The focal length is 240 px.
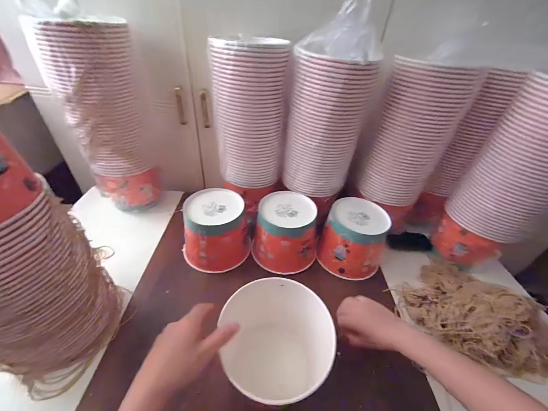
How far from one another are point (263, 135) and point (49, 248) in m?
0.422

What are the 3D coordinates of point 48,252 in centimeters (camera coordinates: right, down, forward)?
(-30.7, 6.3, 32.8)

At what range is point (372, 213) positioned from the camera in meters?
0.564

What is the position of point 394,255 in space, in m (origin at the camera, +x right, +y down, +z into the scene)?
(0.325, 0.134, 0.649)

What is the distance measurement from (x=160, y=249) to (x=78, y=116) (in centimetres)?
33.8

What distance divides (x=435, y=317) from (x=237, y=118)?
1.903ft

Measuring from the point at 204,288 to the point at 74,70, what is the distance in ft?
1.629

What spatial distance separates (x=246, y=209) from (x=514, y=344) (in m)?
0.616

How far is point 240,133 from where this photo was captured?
547 millimetres

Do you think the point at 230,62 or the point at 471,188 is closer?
the point at 230,62

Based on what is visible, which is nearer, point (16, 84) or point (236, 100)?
point (236, 100)

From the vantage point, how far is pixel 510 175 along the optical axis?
501 millimetres

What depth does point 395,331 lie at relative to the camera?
0.409 m

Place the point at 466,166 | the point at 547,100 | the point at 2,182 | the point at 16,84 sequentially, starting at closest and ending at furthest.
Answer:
the point at 2,182 → the point at 547,100 → the point at 466,166 → the point at 16,84

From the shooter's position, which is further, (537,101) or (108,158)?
(108,158)

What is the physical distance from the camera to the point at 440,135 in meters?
0.497

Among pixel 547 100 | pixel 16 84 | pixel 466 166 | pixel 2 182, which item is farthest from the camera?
pixel 16 84

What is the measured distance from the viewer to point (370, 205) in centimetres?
58.6

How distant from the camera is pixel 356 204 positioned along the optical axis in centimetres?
58.8

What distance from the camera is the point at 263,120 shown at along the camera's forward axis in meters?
0.532

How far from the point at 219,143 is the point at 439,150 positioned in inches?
18.95

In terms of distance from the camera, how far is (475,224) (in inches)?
22.79

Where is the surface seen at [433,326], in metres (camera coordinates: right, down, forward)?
(0.318, 0.240, 0.481)
